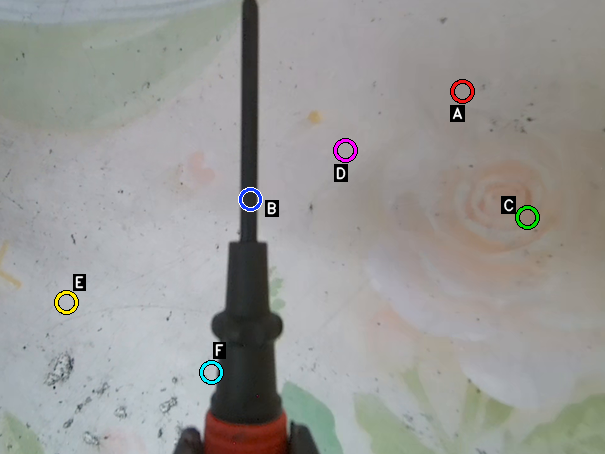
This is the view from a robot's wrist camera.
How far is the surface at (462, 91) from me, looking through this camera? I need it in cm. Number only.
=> 19.5
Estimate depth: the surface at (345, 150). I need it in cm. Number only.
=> 19.7
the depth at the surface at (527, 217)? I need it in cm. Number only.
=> 19.4
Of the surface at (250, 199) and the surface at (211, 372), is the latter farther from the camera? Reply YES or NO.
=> YES
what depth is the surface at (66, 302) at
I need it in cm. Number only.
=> 20.1
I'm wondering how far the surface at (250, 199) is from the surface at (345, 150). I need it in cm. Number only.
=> 11.3
